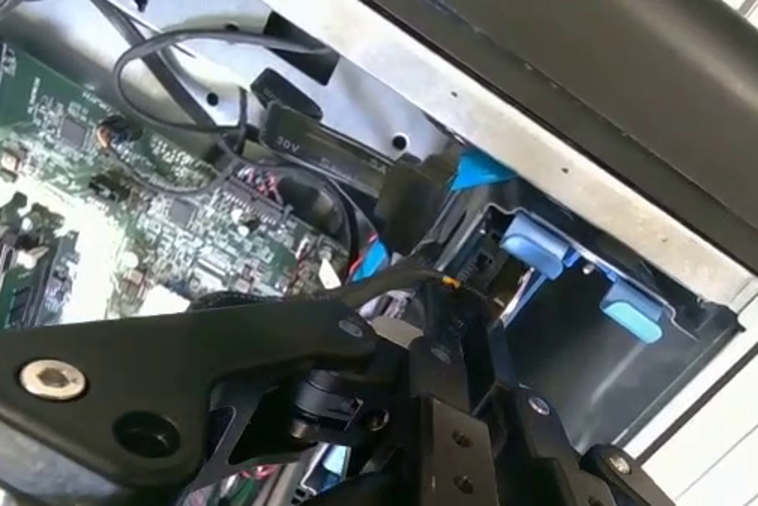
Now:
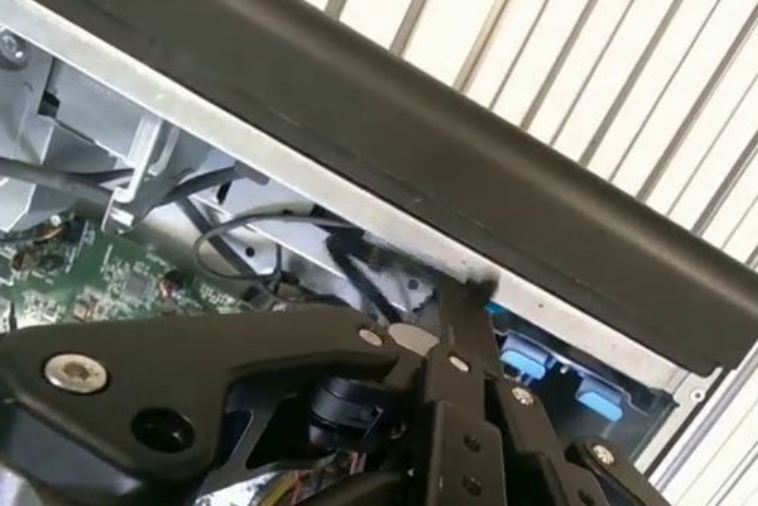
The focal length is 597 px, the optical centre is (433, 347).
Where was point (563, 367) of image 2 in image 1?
[588, 265]
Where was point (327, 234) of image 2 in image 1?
[286, 65]
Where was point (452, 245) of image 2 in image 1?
[438, 65]
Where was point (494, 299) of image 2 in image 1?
[500, 157]
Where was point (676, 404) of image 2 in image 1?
[740, 328]
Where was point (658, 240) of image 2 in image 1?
[757, 78]
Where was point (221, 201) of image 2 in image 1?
[142, 7]
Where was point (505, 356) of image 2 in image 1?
[509, 244]
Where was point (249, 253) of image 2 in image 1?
[212, 100]
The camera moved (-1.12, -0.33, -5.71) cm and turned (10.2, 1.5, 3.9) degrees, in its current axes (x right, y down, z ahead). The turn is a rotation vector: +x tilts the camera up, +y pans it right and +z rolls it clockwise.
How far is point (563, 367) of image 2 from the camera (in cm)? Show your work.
In image 1: (588, 265)
Lens distortion: small
With the camera's turn undone = (588, 265) rotated by (-10.2, -1.5, -3.9) degrees = (568, 362)
Shift in x = 568 - 563 = 5 px, too small to triangulate
Depth: about 21.7 cm
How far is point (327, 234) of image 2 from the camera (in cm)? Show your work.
In image 1: (286, 65)
Lens distortion: small
With the camera's turn undone = (286, 65) rotated by (-10.2, -1.5, -3.9) degrees = (265, 195)
Shift in x = 265 - 327 = -62 px
Pixels from centre = 265 - 433 = -168 px
Depth = (focal length * move right - pixels from centre * move ahead) / shift = (597 * (-1.12) - (-168) * (-5.71)) / (-62) = (-668.64 - 959.28) / (-62) = -1627.92 / (-62) = 26.3 cm
